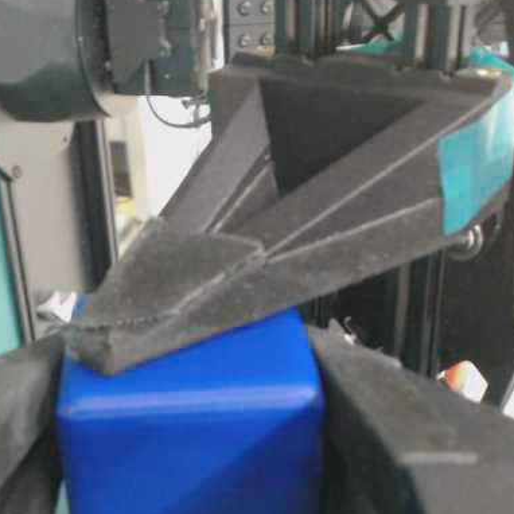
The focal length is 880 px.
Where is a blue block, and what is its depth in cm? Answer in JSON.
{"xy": [190, 452], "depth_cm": 12.4}
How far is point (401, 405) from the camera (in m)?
0.108
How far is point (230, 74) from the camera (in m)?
0.190
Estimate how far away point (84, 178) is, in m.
0.718
